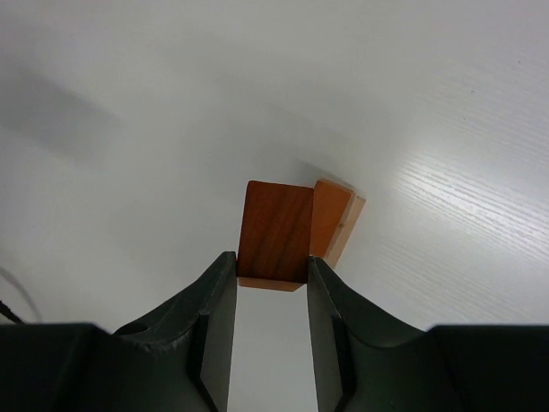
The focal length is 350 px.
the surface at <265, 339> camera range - 0.398 m
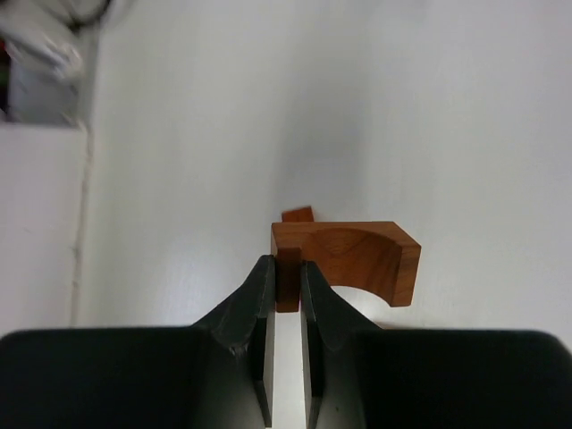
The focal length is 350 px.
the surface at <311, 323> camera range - 0.083 m
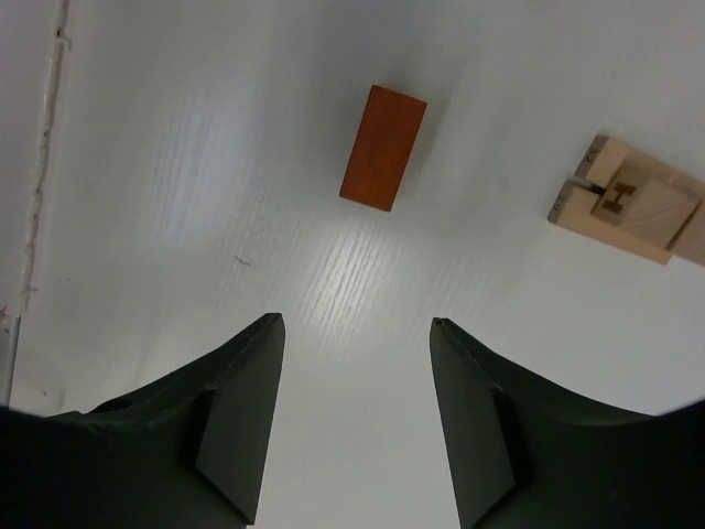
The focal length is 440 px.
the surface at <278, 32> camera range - 0.233 m
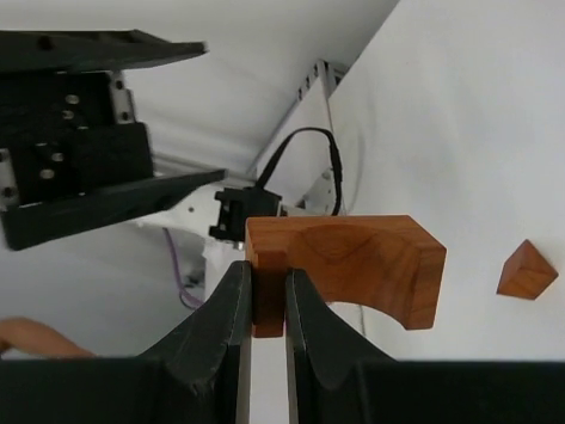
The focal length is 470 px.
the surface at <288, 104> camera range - 0.931 m
